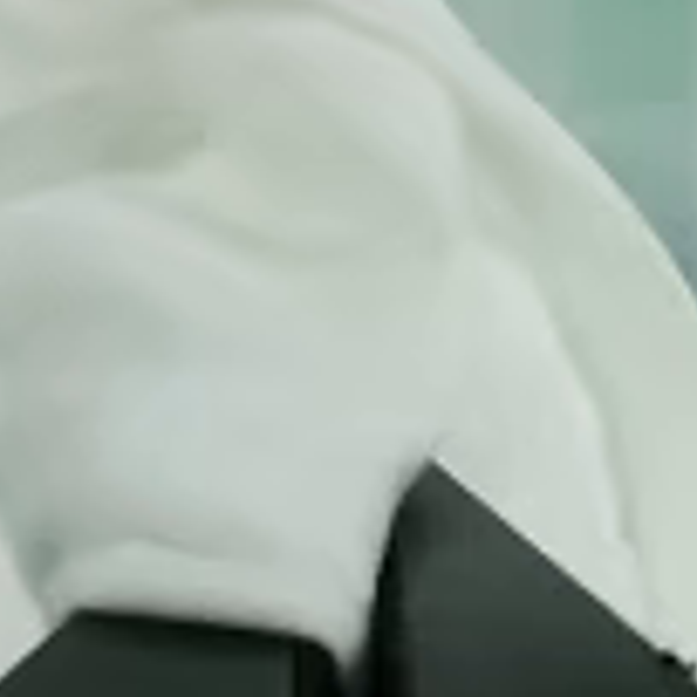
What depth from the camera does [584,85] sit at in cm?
43.4

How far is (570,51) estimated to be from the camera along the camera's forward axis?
17.01 inches

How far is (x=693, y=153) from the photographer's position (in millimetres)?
449

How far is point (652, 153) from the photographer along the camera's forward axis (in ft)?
1.455

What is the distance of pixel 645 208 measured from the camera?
443 millimetres

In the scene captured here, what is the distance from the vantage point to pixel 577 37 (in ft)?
1.419

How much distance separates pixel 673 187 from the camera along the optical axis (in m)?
0.447
